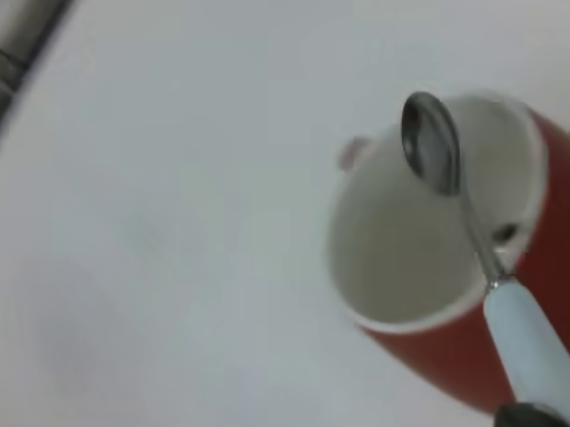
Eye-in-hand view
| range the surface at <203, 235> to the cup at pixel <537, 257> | 29.2 cm. |
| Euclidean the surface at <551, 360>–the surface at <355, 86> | 31.8 cm. |
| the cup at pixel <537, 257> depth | 21.0 cm. |
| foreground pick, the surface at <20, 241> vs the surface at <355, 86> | The surface at <355, 86>. |
